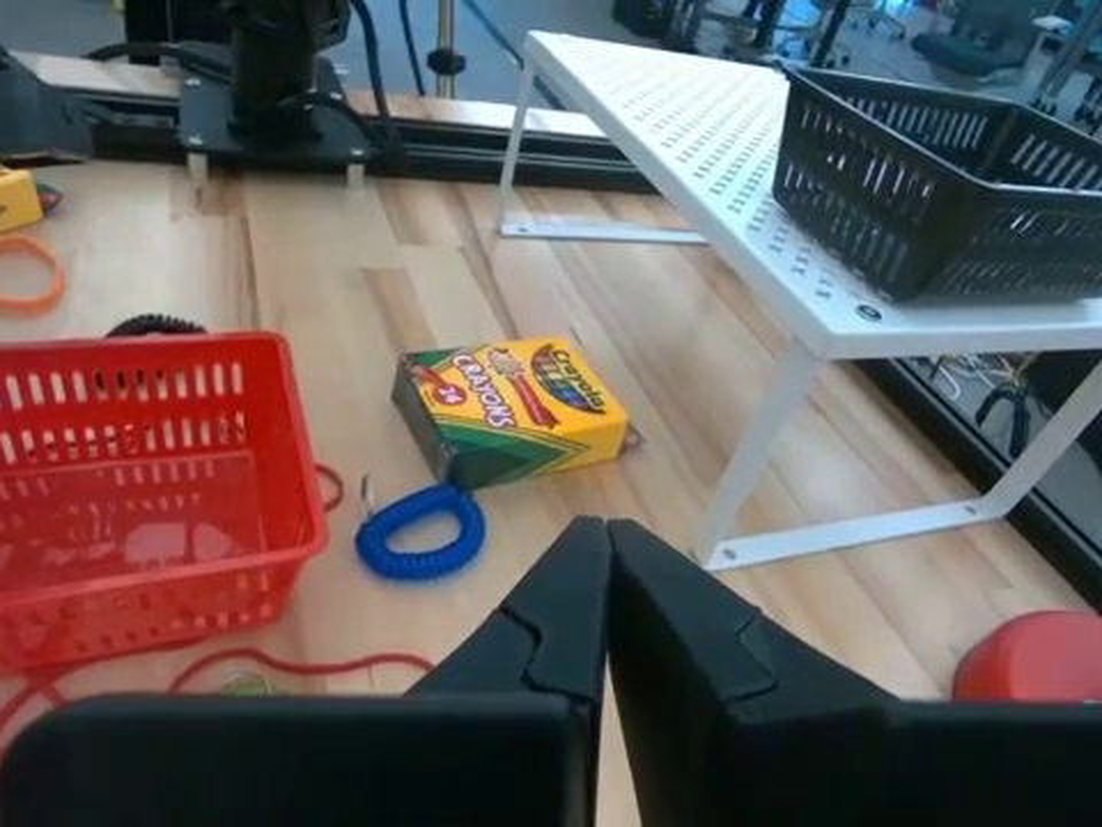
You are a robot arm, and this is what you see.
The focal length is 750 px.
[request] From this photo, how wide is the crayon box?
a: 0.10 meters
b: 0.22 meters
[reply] a
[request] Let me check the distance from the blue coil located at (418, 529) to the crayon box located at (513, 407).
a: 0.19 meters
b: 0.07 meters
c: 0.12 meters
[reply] b
